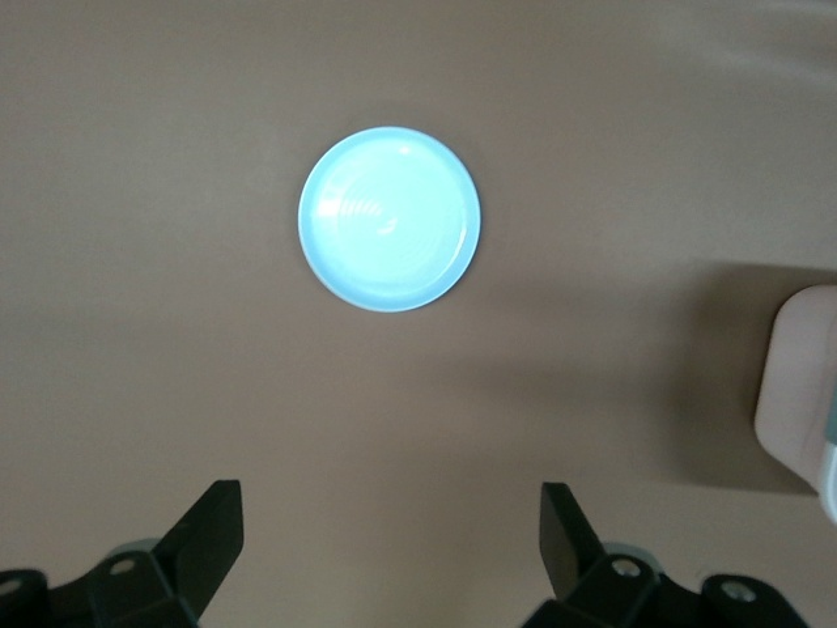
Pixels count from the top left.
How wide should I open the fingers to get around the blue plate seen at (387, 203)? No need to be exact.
approx. 185 mm
